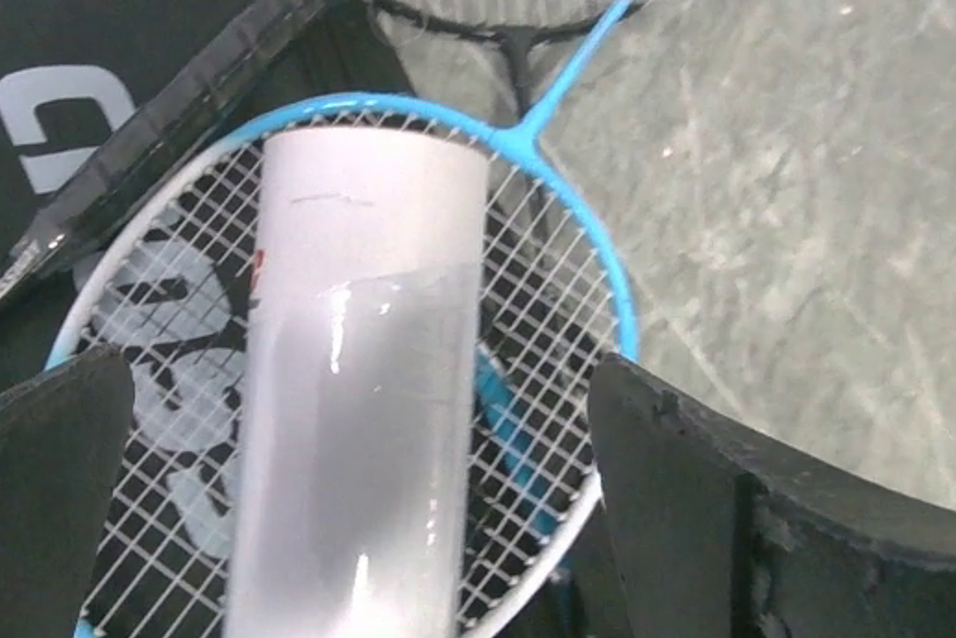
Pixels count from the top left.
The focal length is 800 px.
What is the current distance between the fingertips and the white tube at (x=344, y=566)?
roughly 0.074 metres

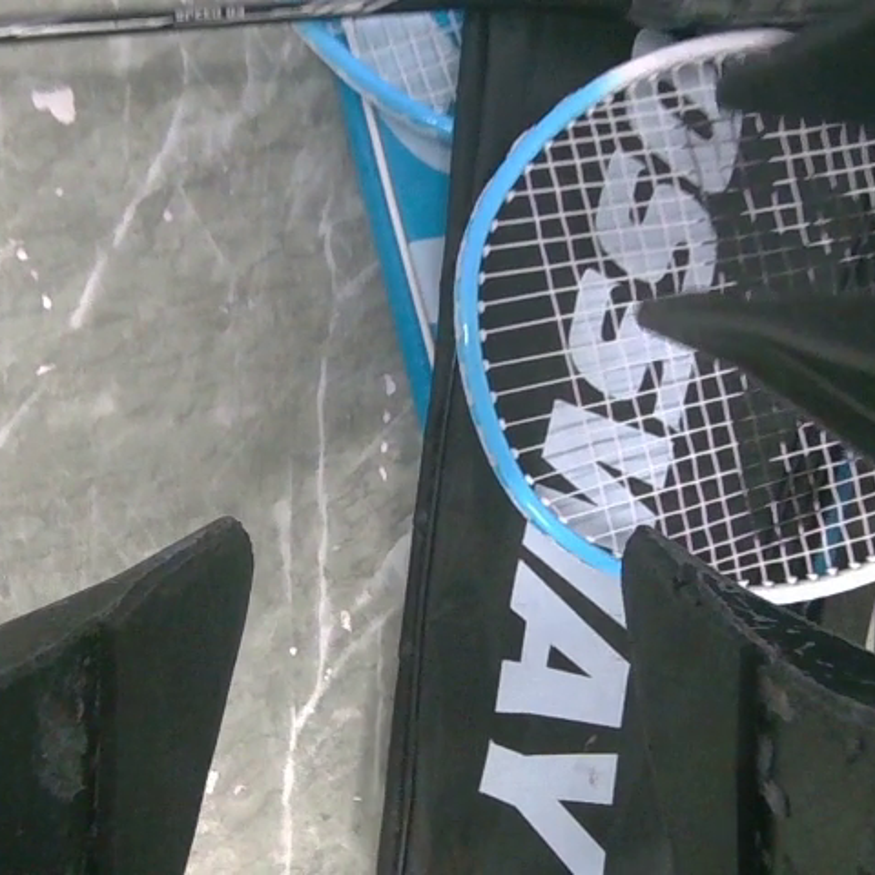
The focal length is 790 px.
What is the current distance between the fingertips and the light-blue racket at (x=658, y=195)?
roughly 0.177 metres

